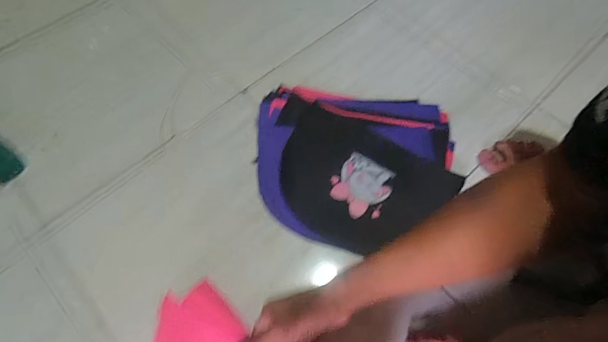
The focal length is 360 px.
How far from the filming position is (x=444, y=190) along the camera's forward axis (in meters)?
0.573

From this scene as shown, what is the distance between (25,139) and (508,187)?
2.408ft

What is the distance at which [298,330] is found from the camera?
1.204 ft

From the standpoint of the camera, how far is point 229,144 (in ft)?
2.095

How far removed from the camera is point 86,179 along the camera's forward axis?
0.608m

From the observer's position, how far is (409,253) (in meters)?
0.361

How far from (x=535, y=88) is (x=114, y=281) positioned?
82.8cm

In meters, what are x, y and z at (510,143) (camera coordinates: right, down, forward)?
(0.361, -0.049, 0.621)

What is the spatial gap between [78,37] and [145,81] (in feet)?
0.549

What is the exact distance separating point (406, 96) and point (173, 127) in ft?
1.433

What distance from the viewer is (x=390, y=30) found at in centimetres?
75.7

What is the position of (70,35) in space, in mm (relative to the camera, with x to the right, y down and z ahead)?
(-471, -274, 717)

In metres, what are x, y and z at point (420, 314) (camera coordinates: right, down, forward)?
(0.170, 0.210, 0.520)

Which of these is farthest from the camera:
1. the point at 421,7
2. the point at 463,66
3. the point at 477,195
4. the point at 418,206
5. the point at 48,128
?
the point at 421,7

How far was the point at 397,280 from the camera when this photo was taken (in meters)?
0.364

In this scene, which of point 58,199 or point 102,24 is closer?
point 58,199

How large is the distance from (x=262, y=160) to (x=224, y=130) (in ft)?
0.336

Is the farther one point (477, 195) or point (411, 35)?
point (411, 35)

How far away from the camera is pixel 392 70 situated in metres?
0.709

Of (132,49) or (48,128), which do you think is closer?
(48,128)

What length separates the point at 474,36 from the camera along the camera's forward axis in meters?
0.776

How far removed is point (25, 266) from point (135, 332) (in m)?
0.194

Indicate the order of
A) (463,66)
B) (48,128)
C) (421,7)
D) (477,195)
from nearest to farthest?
(477,195), (48,128), (463,66), (421,7)
